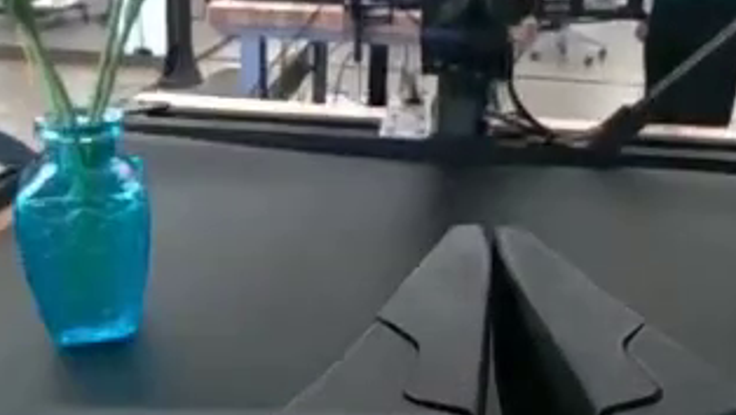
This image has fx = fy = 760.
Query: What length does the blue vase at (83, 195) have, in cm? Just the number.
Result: 12.4
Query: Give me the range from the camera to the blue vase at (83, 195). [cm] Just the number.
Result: 40.7
